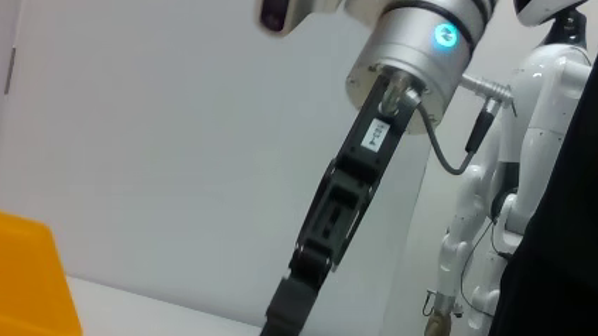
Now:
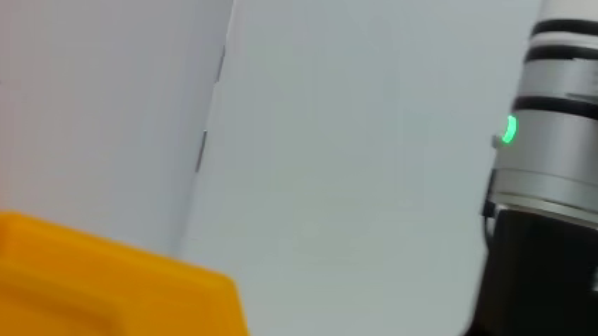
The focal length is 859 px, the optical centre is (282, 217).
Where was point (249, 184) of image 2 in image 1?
[68, 107]
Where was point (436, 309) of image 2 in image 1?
[268, 238]
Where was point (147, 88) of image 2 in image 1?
out of view
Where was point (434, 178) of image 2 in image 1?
[266, 103]
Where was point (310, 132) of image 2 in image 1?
[134, 51]
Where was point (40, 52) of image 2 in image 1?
out of view
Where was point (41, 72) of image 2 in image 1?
out of view
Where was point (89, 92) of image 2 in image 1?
out of view
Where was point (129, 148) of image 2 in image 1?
out of view
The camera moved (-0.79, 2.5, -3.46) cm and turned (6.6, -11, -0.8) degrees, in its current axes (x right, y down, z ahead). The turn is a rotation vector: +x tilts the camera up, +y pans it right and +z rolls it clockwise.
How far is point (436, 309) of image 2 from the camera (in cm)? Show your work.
In image 1: (268, 238)
Lens distortion: small
Without the rotation = (268, 238) rotated by (-6.6, 11, 0.8) degrees = (434, 340)
Shift in y = 340 − 309 = 31 px
Pixels from centre = 340 − 217 = 123 px
Depth = (focal length × move down − pixels from centre × move ahead) / shift = (859 × 2.5 − 123 × (-3.46)) / 31 = (2147.5 − (-425.58)) / 31 = 2573.08 / 31 = 83.0 cm
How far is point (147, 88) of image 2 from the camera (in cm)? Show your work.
In image 1: out of view, so can't triangulate
Depth ≈ 76.9 cm
